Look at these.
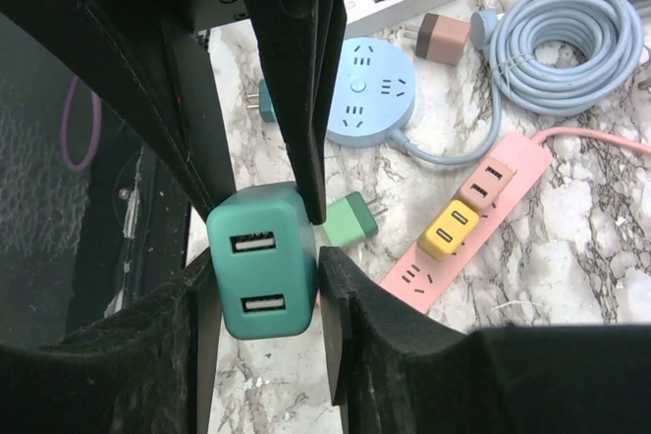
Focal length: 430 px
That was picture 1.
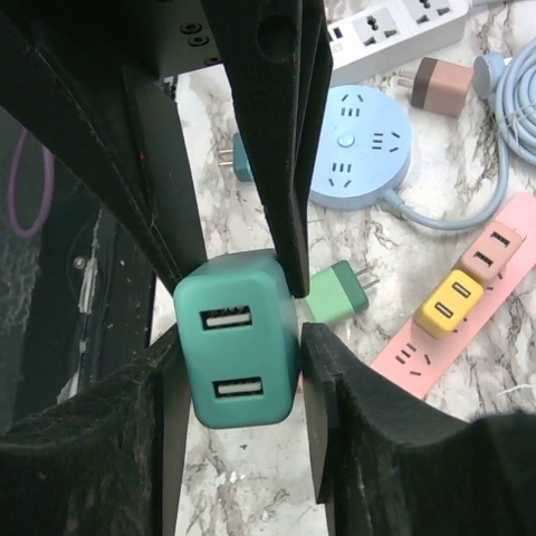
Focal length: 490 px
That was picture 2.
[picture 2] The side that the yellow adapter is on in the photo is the right.
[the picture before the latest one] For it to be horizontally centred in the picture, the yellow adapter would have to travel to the left.
